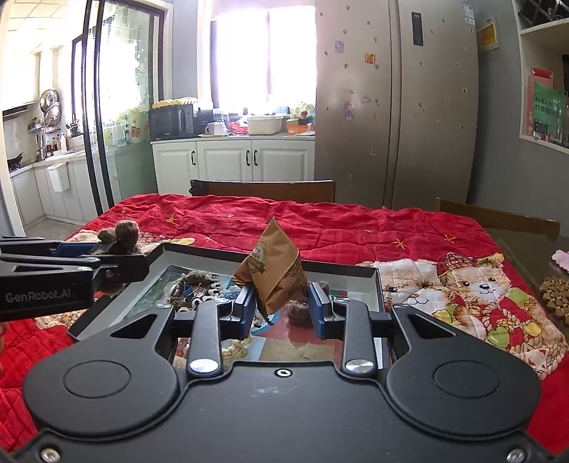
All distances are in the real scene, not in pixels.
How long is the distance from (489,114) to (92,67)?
2.497 m

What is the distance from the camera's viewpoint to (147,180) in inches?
84.12

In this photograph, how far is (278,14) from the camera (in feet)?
5.657

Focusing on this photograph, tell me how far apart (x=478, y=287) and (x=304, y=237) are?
0.310 meters

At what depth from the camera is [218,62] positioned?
79.51 inches

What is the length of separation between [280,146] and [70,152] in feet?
8.314

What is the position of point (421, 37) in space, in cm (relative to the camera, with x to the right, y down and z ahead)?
(71.8, -95.8, 97.2)

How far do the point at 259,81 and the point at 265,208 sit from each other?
186.2cm

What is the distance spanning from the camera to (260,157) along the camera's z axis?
1.803 metres

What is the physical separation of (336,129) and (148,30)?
6.601 ft

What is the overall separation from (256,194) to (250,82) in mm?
1680

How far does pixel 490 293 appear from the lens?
0.296 m

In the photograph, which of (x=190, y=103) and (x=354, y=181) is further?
(x=190, y=103)

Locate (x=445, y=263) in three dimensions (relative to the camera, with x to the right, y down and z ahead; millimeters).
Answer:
(273, 65, 380)

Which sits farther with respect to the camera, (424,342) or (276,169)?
(276,169)

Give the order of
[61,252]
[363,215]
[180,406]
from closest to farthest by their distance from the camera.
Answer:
[180,406] → [61,252] → [363,215]

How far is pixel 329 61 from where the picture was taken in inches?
45.11

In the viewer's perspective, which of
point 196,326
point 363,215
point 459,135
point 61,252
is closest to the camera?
point 196,326

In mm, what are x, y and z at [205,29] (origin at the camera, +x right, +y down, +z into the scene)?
(-698, -1764, 1861)

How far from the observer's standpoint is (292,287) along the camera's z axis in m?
0.132

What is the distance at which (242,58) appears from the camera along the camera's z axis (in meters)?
1.972

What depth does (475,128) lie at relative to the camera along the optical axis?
1.095 m

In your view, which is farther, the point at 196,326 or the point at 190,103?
the point at 190,103
